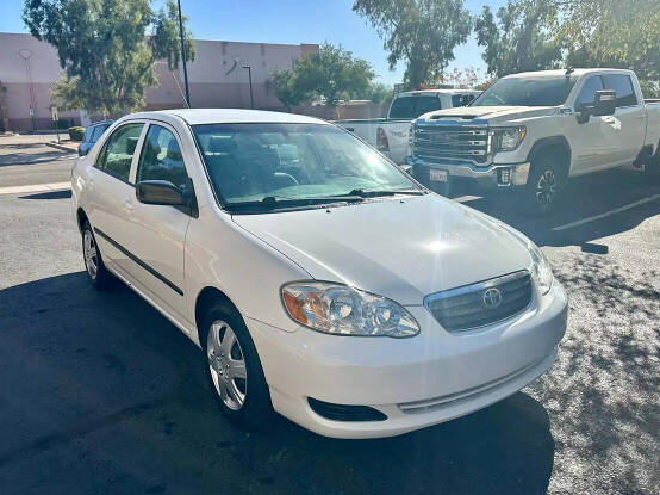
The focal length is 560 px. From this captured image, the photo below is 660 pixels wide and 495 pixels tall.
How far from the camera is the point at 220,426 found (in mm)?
3172

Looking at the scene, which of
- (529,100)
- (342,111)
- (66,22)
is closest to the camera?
(529,100)

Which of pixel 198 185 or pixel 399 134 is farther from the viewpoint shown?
pixel 399 134

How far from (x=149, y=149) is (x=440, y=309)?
8.68ft

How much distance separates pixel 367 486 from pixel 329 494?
0.62ft

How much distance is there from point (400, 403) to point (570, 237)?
5347 mm

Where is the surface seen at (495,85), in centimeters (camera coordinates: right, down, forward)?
(282, -277, 949)

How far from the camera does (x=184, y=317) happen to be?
352 cm

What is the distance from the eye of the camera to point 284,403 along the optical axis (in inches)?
107

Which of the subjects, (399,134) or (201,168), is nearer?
(201,168)

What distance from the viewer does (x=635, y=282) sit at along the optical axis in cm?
535

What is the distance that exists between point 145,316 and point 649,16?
7772 mm

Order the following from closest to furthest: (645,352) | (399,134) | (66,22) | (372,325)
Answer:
(372,325), (645,352), (399,134), (66,22)

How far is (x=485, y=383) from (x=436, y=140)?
20.4 feet

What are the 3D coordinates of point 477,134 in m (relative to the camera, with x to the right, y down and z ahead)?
(2.05, -1.57, 7.73)

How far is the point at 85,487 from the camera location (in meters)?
2.69

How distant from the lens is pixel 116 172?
469 cm

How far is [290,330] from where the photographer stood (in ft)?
8.43

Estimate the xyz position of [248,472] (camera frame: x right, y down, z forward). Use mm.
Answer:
(-403, 1112, 2765)

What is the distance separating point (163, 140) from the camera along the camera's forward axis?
13.2ft

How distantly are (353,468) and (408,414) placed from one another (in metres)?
0.49

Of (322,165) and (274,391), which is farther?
(322,165)

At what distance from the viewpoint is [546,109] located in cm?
797
